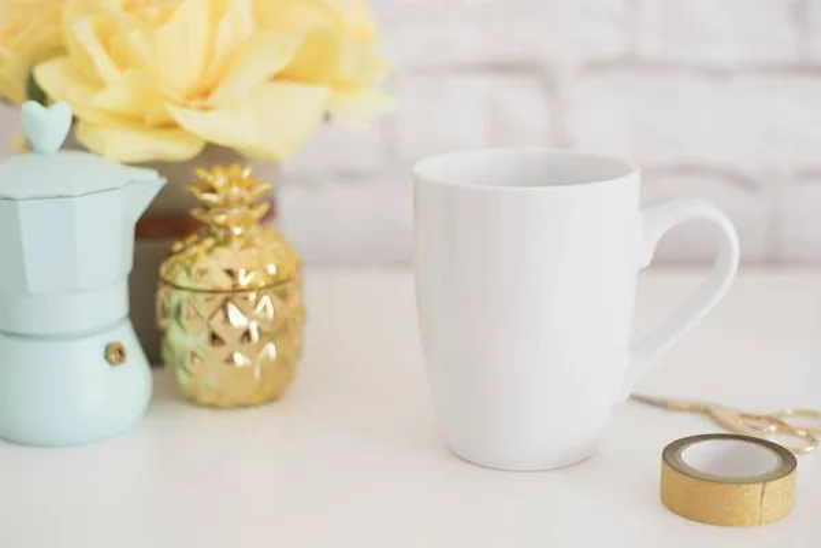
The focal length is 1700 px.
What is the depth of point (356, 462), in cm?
64.3
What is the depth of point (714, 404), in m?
0.684
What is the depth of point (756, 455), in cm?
60.7
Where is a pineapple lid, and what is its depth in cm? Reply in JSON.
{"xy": [230, 239], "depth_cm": 68.2}
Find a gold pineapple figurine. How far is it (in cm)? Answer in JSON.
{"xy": [231, 297], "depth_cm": 67.4}
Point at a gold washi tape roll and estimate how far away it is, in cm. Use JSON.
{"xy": [728, 480], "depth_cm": 58.1}
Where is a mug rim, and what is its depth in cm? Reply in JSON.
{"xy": [567, 152], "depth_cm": 66.0}
